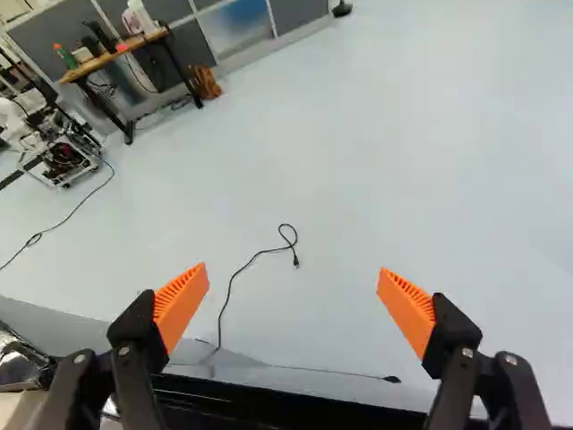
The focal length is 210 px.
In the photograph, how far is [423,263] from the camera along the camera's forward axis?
3.152ft

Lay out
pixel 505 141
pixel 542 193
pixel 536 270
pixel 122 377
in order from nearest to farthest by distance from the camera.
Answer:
pixel 122 377
pixel 536 270
pixel 542 193
pixel 505 141

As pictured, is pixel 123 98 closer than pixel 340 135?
No

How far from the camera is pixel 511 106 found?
1.39 metres

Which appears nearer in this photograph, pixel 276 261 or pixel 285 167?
pixel 276 261

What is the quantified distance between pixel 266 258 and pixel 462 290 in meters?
0.89

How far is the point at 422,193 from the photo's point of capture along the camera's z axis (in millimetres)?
1167

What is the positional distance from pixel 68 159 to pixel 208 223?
1873mm

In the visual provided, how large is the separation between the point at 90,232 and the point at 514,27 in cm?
426.4

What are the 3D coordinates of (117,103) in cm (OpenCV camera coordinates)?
(-213.3, -145.1, 250.4)

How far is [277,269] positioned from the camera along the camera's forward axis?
111.1 centimetres

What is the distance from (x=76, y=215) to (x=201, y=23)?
2465mm

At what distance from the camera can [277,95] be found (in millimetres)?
2198

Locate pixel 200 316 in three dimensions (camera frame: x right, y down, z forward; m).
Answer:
(-0.480, 0.462, 1.068)

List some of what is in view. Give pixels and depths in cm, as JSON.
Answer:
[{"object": "floor", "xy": [403, 161], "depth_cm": 132.8}]

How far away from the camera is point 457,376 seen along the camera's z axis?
0.09m

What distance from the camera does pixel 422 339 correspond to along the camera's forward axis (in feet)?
0.40

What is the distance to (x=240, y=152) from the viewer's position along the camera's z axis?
5.821 ft
